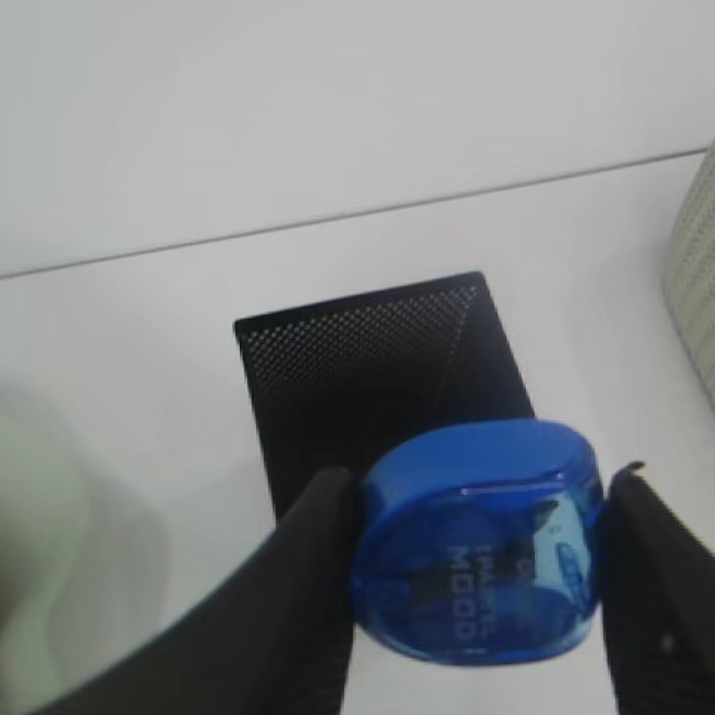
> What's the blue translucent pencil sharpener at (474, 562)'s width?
3.3 centimetres, roughly.
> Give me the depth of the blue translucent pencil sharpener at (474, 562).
Roughly 10.2 centimetres.
